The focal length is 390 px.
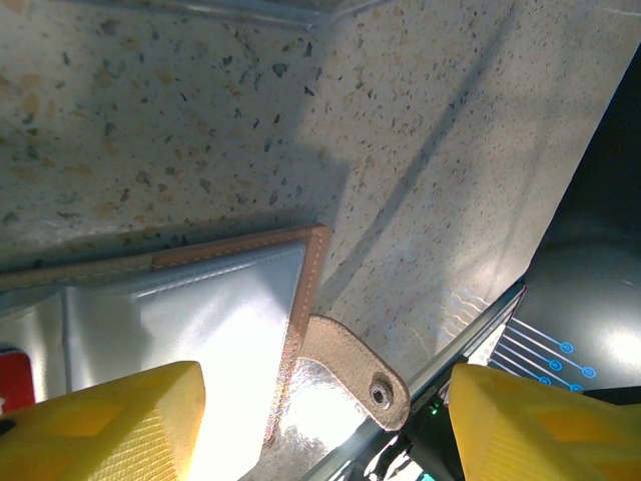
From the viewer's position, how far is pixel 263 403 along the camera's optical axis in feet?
0.462

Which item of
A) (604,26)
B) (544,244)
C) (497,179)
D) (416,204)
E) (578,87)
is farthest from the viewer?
(544,244)

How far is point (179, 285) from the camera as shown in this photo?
8.8 centimetres

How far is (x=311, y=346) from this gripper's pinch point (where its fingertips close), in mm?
60

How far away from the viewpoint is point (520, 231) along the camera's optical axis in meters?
0.386

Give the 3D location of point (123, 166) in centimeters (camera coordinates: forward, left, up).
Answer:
(7.6, 3.9, 1.4)

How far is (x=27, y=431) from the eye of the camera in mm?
61

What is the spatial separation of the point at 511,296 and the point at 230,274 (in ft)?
1.819

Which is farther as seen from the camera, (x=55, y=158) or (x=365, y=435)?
(x=365, y=435)

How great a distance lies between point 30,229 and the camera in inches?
2.71

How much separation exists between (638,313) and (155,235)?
0.624m

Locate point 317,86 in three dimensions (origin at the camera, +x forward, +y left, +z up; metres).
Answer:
(0.104, 0.001, 0.041)

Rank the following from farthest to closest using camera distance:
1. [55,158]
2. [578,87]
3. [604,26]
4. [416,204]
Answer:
1. [578,87]
2. [604,26]
3. [416,204]
4. [55,158]

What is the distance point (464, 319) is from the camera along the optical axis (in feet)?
1.229

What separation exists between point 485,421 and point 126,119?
8.8 cm

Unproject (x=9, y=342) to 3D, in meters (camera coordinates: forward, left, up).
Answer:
(0.068, 0.055, -0.018)

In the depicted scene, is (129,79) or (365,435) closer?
(129,79)

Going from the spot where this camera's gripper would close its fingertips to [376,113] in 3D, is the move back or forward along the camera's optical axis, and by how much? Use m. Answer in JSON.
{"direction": "forward", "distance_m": 0.035}

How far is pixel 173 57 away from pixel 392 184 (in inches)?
3.97

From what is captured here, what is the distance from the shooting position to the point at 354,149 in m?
0.128

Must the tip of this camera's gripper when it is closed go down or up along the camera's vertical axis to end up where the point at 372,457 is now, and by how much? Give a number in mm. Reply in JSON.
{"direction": "down", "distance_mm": 148}

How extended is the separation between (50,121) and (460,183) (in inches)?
7.47

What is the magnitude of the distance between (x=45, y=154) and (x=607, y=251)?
24.41 inches

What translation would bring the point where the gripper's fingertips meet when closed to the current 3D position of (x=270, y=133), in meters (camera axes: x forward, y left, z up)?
(0.006, 0.014, 0.061)

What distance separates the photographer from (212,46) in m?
0.078

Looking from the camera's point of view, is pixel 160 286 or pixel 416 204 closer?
pixel 160 286

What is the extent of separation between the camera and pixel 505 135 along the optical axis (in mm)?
228
